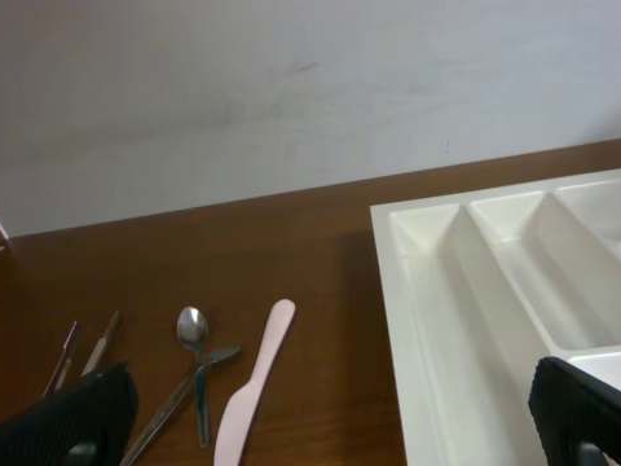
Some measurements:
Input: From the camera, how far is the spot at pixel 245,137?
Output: 595 mm
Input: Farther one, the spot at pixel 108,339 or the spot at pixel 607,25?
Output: the spot at pixel 607,25
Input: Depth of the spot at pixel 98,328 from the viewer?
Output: 429 mm
